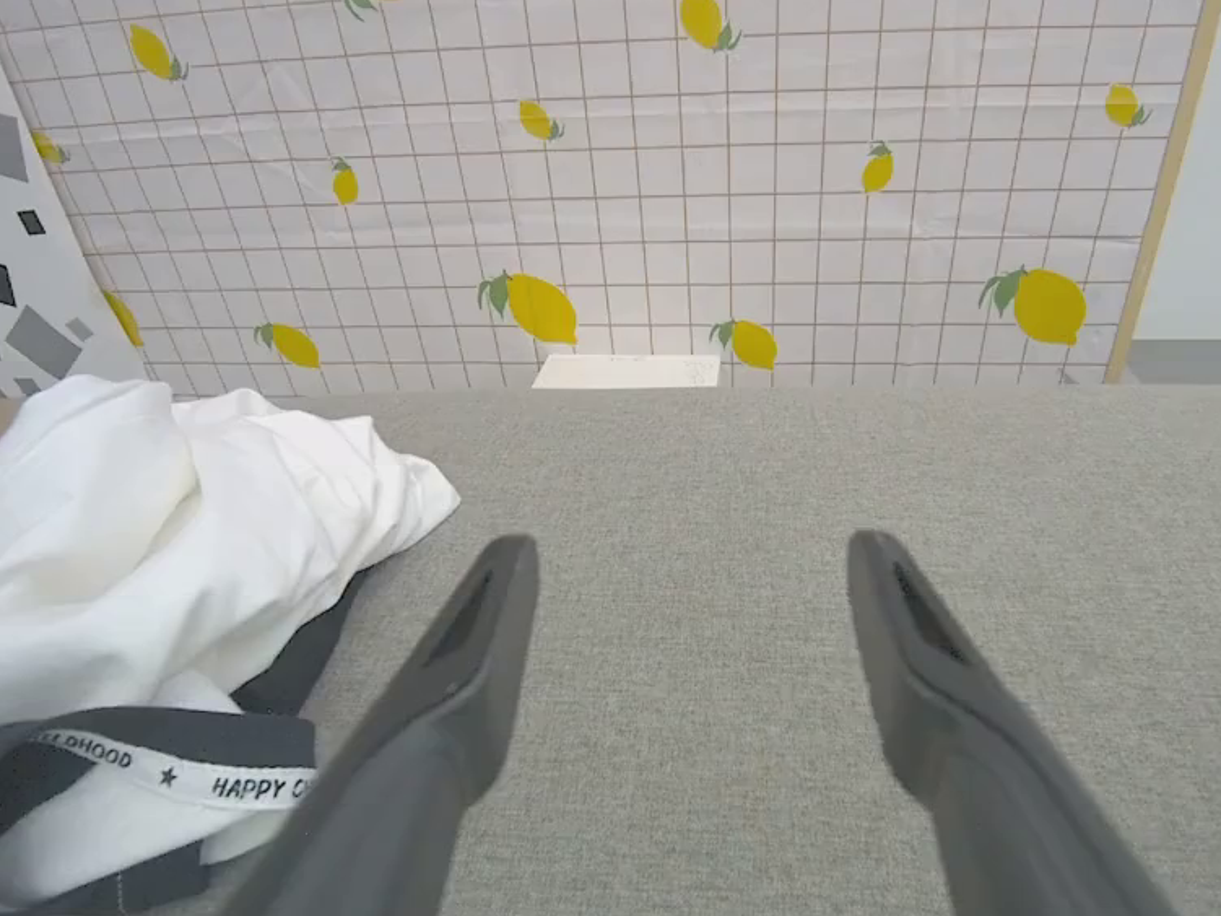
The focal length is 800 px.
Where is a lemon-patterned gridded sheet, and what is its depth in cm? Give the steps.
Pixel: (436, 161)
Opposite edges: (52, 170), (1158, 170)
Span in the image = 1158 - 52 = 1106 px
Real span ≈ 124.6 cm
Depth = focal length * real span / span in the image = 800 * 124.6 / 1106 = 90.1 cm
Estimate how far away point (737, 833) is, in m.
0.23
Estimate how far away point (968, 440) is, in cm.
39.5
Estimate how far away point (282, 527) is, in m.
0.26
